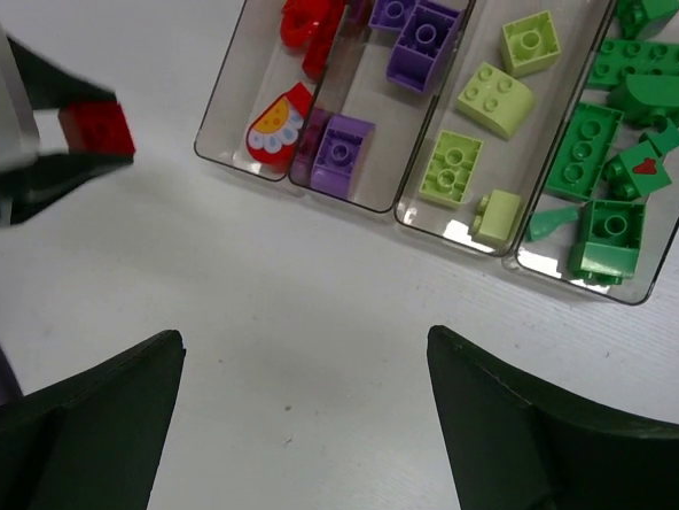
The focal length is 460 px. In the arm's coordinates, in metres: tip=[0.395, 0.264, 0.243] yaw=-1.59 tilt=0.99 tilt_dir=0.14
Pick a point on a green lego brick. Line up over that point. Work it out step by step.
Green lego brick: at (494, 98)
Spot straight below the gripper: (379, 328)
Error right in the image ≈ 0.089 m
Error up in the image ≈ 0.159 m
Image right, in the arm's axes = (cos(yaw), sin(yaw)) = (cos(-1.59), sin(-1.59)) = (-0.019, -1.000)
Image up, in the arm's axes = (-sin(yaw), cos(yaw)) = (1.000, -0.019)
Move = error right · image right + error up · image up = 0.089 · (-0.019, -1.000) + 0.159 · (1.000, -0.019) = (0.157, -0.092) m
New position = tip + move = (0.395, 0.264) + (0.157, -0.092) = (0.552, 0.172) m
Distance to move = √(0.157² + (-0.092)²) = 0.182 m
Already lined up (within 0.02 m)? 0.182 ≥ 0.02, so no
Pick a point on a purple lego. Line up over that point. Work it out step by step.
Purple lego: at (423, 48)
Spot straight below the gripper: (379, 328)
Error right in the image ≈ 0.041 m
Error up in the image ≈ 0.195 m
Image right, in the arm's axes = (cos(yaw), sin(yaw)) = (cos(-1.59), sin(-1.59)) = (-0.019, -1.000)
Image up, in the arm's axes = (-sin(yaw), cos(yaw)) = (1.000, -0.019)
Move = error right · image right + error up · image up = 0.041 · (-0.019, -1.000) + 0.195 · (1.000, -0.019) = (0.194, -0.045) m
New position = tip + move = (0.395, 0.264) + (0.194, -0.045) = (0.589, 0.219) m
Distance to move = √(0.194² + (-0.045)²) = 0.199 m
Already lined up (within 0.02 m)? 0.199 ≥ 0.02, so no
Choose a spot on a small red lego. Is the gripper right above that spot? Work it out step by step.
Small red lego: at (273, 134)
Spot straight below the gripper: (379, 328)
Error right in the image ≈ -0.073 m
Error up in the image ≈ 0.148 m
Image right, in the arm's axes = (cos(yaw), sin(yaw)) = (cos(-1.59), sin(-1.59)) = (-0.019, -1.000)
Image up, in the arm's axes = (-sin(yaw), cos(yaw)) = (1.000, -0.019)
Move = error right · image right + error up · image up = -0.073 · (-0.019, -1.000) + 0.148 · (1.000, -0.019) = (0.149, 0.070) m
New position = tip + move = (0.395, 0.264) + (0.149, 0.070) = (0.544, 0.334) m
Distance to move = √(0.149² + 0.070²) = 0.165 m
Lined up (within 0.02 m)? 0.165 ≥ 0.02, so no
